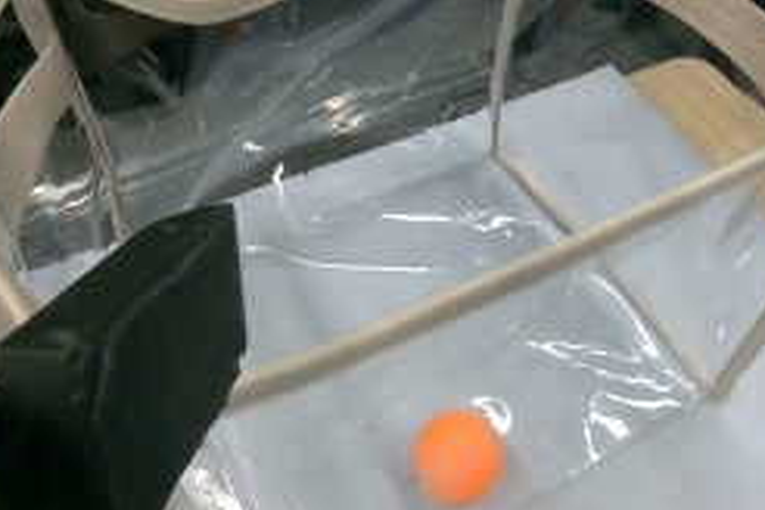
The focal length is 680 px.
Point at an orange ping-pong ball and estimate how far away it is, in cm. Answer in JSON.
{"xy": [458, 452], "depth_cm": 29.5}
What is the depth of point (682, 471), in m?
0.328
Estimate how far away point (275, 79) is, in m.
0.299
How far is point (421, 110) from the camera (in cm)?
42.0
